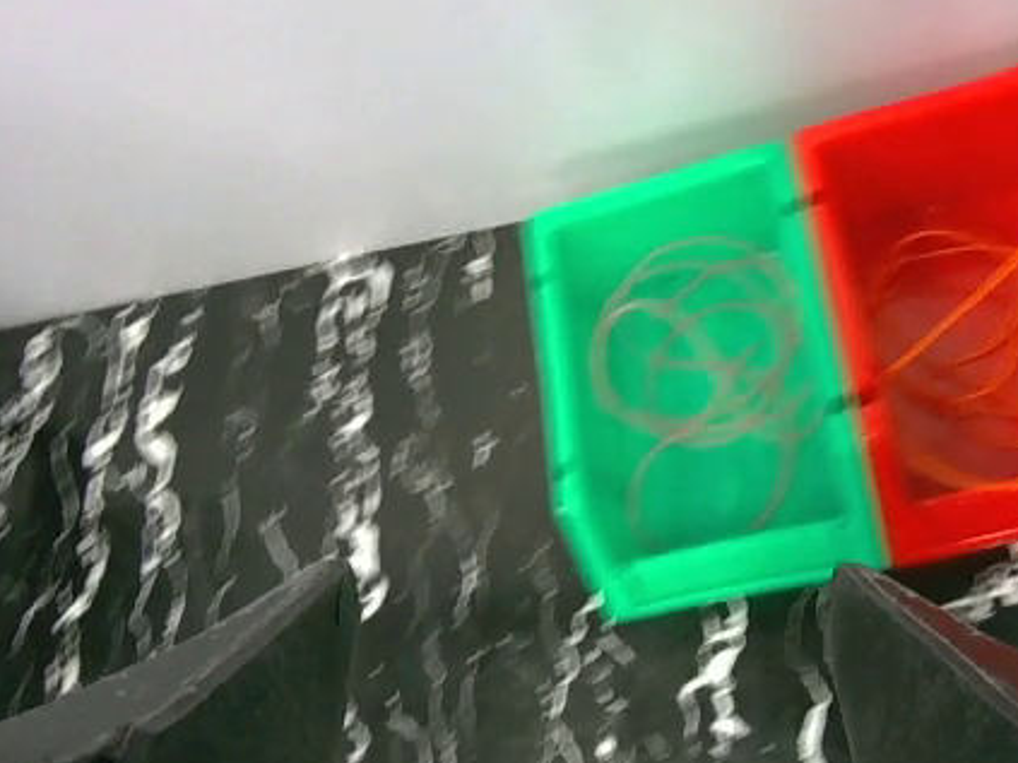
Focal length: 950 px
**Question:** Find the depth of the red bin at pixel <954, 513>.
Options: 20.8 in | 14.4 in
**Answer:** 14.4 in

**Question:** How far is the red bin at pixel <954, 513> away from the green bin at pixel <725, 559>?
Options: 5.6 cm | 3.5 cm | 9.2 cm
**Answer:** 9.2 cm

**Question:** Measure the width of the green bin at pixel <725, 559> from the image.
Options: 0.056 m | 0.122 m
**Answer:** 0.122 m

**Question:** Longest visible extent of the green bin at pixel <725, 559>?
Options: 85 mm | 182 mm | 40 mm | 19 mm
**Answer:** 182 mm

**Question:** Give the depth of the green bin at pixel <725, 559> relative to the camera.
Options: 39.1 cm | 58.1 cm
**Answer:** 39.1 cm

